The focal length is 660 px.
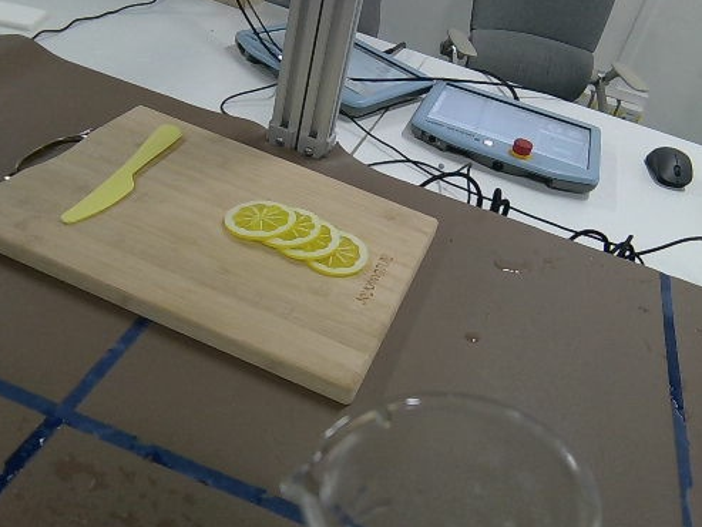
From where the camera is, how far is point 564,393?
0.505 metres

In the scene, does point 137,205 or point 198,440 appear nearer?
point 198,440

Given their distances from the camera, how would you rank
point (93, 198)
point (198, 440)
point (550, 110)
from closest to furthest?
point (198, 440) < point (93, 198) < point (550, 110)

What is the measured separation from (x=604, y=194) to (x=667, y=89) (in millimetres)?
1670

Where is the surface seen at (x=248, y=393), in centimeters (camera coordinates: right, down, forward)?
(-6.8, 8.6, 44.6)

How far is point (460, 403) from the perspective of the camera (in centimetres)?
47.1

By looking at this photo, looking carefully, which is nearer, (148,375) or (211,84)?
(148,375)

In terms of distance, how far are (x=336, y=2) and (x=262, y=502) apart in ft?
1.404

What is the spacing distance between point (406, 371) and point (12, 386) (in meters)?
0.259

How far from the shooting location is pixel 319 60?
0.626 metres

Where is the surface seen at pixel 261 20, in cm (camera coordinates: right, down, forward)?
(-17.4, -47.1, 126.4)

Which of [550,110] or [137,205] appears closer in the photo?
[137,205]

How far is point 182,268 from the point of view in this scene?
0.503 meters

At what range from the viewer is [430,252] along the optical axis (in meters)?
0.610

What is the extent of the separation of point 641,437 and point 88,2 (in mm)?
1141

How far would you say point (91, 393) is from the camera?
1.386 feet

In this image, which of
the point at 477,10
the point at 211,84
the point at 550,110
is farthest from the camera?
the point at 477,10

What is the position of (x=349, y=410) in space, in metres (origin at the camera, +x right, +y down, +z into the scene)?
(-0.001, 0.100, 0.451)

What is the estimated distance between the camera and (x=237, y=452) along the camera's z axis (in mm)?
410

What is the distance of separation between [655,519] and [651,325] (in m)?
0.210

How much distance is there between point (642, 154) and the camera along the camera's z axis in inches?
45.15

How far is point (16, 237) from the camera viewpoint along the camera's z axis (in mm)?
493

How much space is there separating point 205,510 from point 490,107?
0.883m
